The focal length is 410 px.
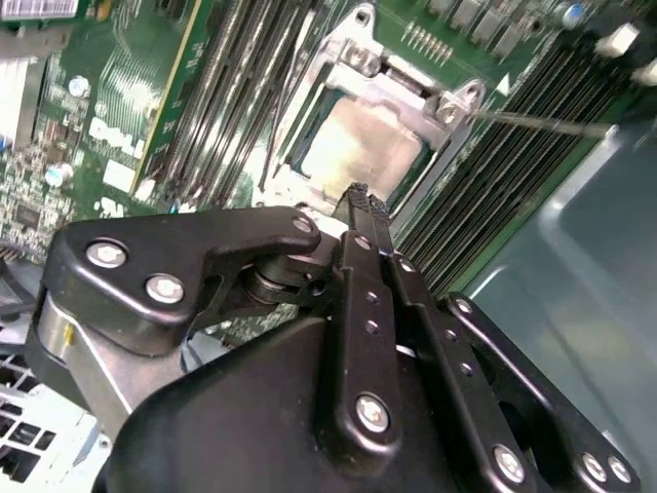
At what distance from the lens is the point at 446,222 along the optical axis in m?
0.202

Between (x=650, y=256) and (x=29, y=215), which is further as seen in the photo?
(x=29, y=215)

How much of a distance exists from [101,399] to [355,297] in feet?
0.169

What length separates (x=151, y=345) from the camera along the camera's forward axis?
6.9 cm

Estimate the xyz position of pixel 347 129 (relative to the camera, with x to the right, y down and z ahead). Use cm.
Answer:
(0.9, -4.9, 17.5)

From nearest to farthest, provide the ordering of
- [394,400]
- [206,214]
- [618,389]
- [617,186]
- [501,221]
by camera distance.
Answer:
[394,400]
[206,214]
[618,389]
[617,186]
[501,221]

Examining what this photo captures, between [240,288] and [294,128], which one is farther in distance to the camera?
[294,128]

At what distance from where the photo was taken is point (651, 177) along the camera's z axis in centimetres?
15.7

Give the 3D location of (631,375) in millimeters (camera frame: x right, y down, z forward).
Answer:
(97, 42, 128)

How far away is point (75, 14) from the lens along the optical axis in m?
0.137

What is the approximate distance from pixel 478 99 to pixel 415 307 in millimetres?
114

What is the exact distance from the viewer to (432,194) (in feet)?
0.642

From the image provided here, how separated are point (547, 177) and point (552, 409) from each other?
0.131m

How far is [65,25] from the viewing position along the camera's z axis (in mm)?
139

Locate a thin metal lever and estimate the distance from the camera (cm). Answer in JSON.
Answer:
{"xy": [544, 125], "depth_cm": 17.8}

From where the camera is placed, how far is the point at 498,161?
0.187 metres

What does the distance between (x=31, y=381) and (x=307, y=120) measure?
0.220 meters

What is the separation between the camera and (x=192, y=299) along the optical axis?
7.2cm
